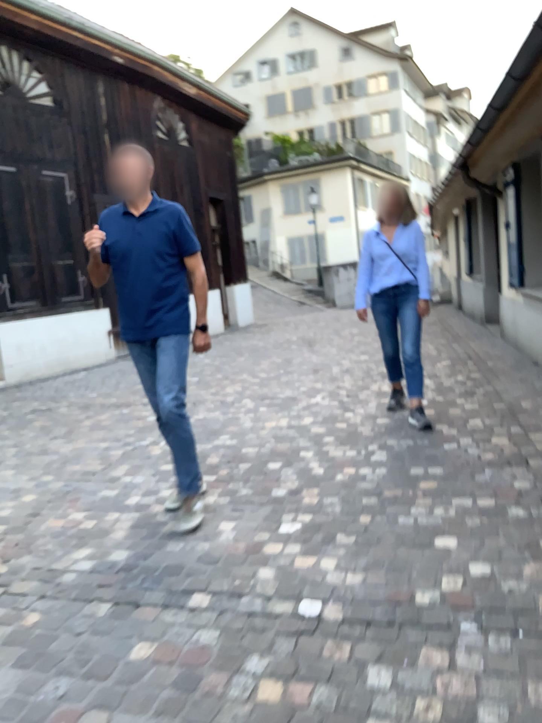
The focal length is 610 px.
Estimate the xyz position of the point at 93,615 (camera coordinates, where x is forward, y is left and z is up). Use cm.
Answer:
(226, 66, -98)

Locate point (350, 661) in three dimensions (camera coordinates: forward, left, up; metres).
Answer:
(1.88, -0.25, -0.95)

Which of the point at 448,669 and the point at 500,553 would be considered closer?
the point at 448,669

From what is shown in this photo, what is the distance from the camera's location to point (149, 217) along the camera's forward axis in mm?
3004

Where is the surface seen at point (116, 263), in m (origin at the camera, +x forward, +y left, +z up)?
(3.06, 0.78, 0.46)

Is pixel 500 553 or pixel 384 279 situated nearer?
pixel 500 553

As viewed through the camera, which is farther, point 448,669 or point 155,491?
point 155,491

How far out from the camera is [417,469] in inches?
132

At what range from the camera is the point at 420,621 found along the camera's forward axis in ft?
6.64

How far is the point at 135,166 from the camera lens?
2893 mm

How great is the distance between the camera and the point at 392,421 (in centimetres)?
434

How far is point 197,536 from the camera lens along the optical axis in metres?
2.81

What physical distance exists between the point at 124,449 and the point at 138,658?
245 centimetres

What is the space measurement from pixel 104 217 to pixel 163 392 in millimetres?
934

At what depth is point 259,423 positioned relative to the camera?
15.3 ft

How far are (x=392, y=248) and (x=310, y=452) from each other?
152cm

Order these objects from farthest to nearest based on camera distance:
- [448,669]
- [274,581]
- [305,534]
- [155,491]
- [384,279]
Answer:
[384,279]
[155,491]
[305,534]
[274,581]
[448,669]

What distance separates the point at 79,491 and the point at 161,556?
3.74 feet

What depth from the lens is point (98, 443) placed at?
15.0ft

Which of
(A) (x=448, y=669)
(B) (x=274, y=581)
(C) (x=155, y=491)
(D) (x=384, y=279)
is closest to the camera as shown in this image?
(A) (x=448, y=669)

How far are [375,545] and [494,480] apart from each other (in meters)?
0.86

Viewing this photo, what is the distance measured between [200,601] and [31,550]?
1042 mm

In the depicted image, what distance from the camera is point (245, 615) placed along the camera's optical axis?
7.08 ft
